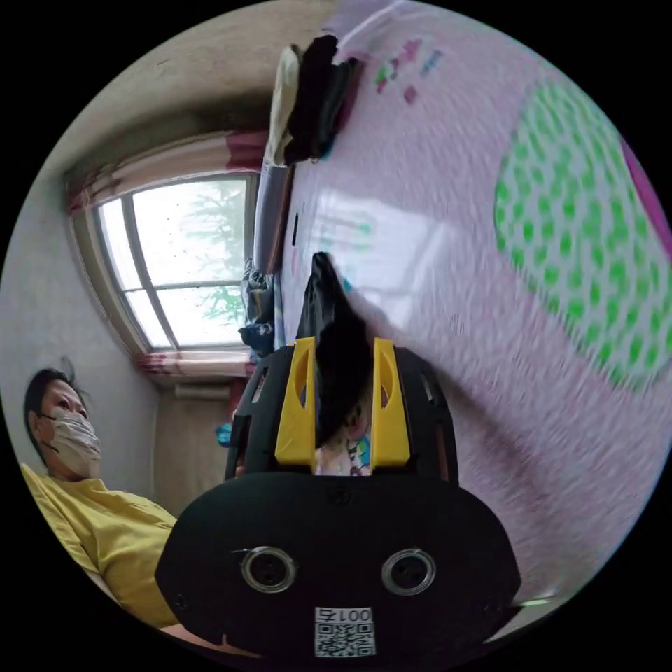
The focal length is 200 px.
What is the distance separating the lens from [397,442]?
6.4 cm

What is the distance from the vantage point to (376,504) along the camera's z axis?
0.042m
